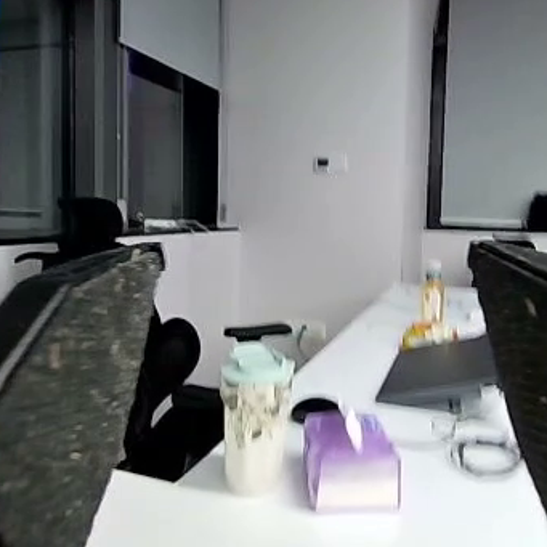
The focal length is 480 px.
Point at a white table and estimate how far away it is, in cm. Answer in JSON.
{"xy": [446, 536], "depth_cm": 49.5}
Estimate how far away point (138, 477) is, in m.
0.577
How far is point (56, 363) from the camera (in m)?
0.064
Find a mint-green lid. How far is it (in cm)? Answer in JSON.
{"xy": [257, 364], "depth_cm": 56.0}
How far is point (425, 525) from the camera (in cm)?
51.1
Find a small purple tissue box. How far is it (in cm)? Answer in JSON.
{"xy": [352, 464], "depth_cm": 52.7}
